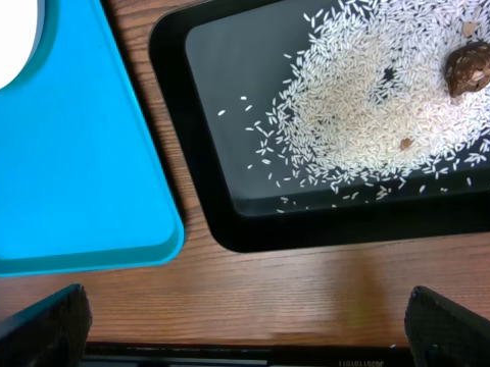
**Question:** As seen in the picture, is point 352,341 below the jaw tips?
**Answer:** Yes.

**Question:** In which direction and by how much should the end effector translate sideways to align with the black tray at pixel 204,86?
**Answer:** About 3.4 cm to the left.

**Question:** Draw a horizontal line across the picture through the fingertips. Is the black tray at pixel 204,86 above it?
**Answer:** Yes.

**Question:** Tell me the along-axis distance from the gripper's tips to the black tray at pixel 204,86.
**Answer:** It's 19.3 cm.

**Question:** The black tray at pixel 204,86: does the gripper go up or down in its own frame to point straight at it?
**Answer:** Shift up.

